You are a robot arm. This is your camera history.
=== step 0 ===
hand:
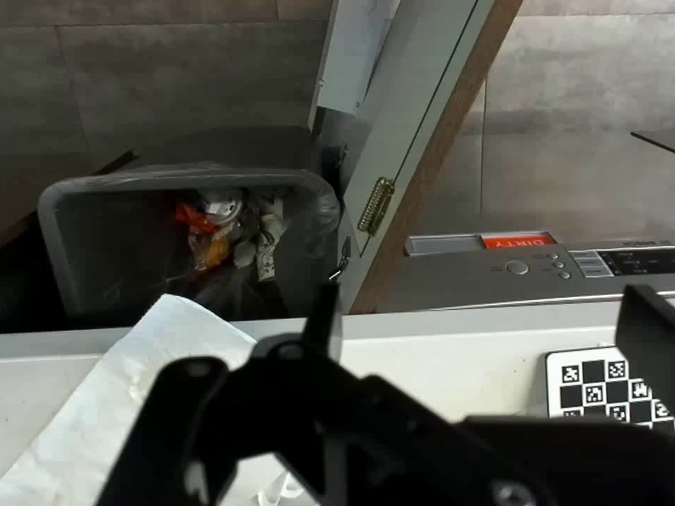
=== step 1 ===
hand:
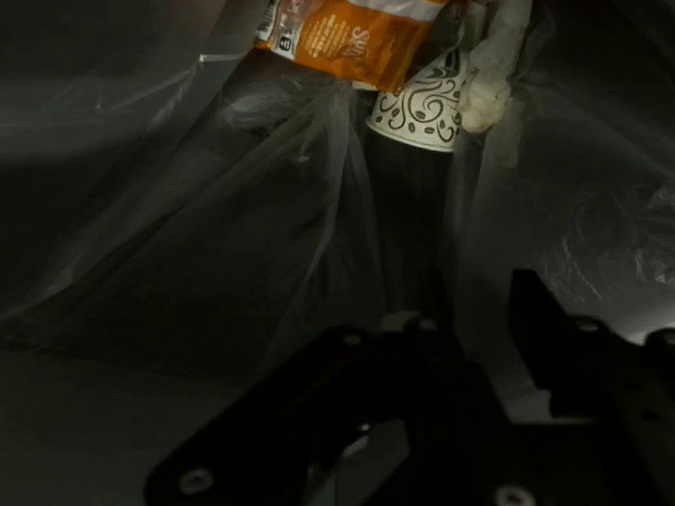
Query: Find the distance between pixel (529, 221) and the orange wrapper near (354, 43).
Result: About 16.9 cm
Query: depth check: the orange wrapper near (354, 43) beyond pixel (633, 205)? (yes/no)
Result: Yes
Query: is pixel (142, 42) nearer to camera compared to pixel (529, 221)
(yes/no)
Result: Yes
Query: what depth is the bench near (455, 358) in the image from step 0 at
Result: About 41.3 cm
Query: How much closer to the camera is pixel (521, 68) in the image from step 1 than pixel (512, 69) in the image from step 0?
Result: 80.6 cm
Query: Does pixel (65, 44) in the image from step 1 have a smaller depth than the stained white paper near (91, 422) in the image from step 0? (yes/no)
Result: Yes
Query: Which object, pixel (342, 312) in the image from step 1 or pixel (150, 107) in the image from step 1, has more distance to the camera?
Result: Pixel (342, 312) in the image from step 1
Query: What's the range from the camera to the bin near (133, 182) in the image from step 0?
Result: About 69.3 cm
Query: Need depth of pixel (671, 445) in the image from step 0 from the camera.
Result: About 7.5 cm
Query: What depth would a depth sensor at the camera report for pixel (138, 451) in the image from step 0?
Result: About 8.8 cm
